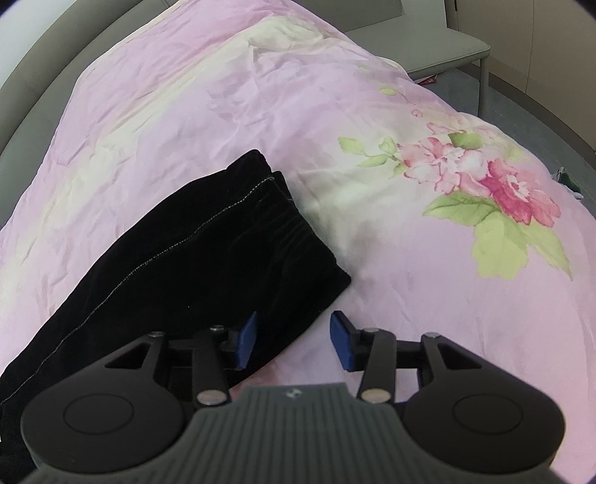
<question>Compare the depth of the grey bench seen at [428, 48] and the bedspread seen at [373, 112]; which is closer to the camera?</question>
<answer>the bedspread</answer>
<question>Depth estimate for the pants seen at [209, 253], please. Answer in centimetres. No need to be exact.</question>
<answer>around 22 centimetres</answer>
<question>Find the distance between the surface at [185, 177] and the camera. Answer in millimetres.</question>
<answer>around 305 millimetres</answer>
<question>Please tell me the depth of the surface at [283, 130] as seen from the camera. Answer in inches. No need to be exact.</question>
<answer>around 11 inches</answer>
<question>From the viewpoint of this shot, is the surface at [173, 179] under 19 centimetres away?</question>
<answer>nope</answer>
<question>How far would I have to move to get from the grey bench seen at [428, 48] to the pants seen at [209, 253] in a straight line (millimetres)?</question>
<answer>around 804 millimetres</answer>
